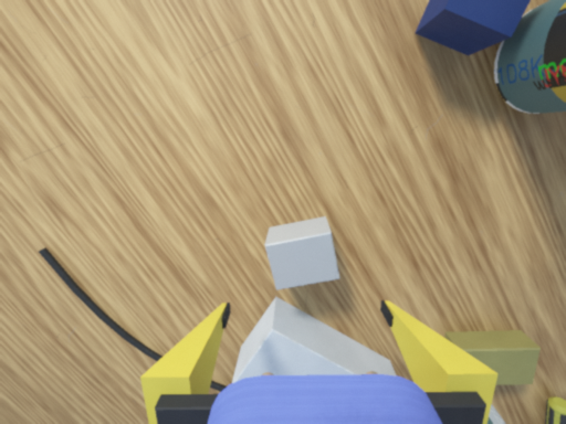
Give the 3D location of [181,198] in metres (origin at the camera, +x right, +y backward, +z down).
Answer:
(-0.080, -0.226, -0.011)

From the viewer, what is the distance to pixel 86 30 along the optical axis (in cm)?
19.6

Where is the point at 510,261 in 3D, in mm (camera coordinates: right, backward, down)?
(183, -229, 40)

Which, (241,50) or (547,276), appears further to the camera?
(547,276)

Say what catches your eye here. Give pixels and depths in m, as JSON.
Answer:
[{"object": "box", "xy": [303, 348], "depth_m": 0.209}, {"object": "block", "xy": [302, 253], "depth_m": 0.194}]

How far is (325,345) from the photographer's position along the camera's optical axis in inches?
8.86

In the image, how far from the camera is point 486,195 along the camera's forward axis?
21.6 centimetres

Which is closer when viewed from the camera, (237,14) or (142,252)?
(237,14)

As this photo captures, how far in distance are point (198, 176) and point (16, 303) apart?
0.214m

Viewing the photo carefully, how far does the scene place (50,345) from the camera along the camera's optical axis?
272mm

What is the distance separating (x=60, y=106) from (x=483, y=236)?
338 mm

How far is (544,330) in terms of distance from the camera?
24.6cm

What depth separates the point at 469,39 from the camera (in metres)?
0.170

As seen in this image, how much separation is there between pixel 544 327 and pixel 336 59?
28.2cm

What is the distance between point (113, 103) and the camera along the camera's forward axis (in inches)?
8.21

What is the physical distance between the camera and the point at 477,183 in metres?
0.214

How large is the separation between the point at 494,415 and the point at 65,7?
43.5 centimetres

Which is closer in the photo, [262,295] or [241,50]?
[241,50]
